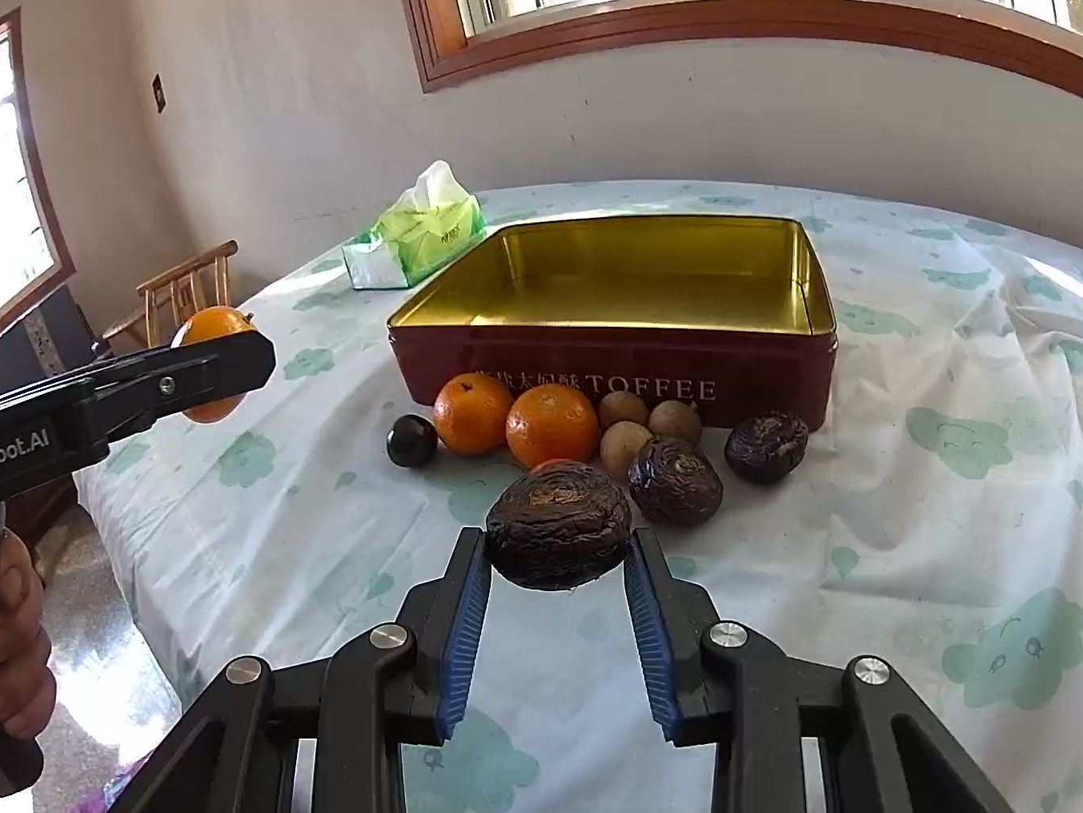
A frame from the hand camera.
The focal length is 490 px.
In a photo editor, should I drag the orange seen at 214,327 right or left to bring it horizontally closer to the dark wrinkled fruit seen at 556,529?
right
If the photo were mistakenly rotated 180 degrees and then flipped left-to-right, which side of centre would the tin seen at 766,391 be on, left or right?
right
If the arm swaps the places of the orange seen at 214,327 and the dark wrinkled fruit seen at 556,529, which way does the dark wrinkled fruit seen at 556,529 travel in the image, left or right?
left
